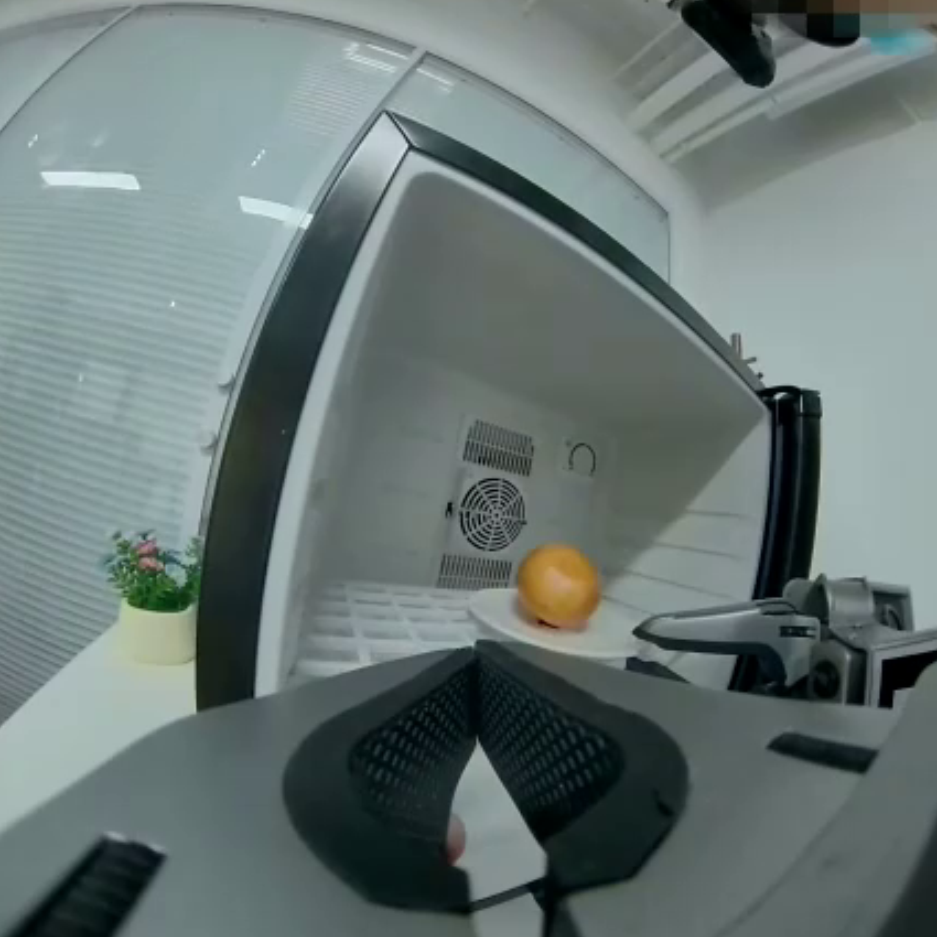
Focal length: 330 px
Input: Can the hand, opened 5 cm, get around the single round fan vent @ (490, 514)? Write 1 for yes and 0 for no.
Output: 0
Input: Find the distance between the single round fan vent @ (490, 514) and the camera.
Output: Roughly 36.3 cm from the viewpoint.
